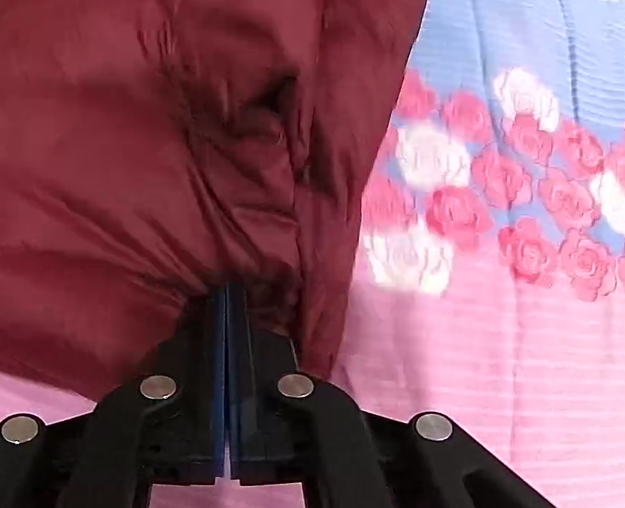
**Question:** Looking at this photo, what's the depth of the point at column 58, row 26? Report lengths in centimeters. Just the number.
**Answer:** 12

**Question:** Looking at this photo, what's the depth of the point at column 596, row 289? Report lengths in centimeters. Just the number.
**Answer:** 16

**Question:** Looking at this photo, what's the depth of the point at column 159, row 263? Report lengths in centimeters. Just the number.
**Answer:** 12

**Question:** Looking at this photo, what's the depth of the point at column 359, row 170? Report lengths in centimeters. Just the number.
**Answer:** 13

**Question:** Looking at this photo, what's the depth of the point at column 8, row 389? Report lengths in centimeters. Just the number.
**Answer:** 14

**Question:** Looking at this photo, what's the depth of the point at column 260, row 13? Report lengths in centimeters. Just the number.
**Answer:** 11

